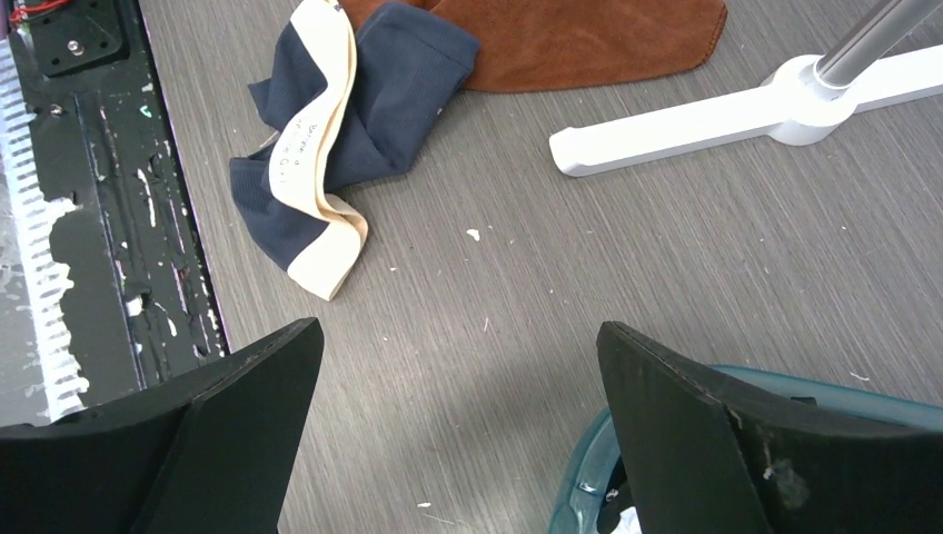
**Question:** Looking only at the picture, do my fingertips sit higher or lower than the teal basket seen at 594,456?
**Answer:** higher

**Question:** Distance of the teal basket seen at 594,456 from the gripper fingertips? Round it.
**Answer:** around 5in

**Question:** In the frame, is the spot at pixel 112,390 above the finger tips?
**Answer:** no

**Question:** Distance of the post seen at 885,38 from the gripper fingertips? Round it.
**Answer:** around 12in

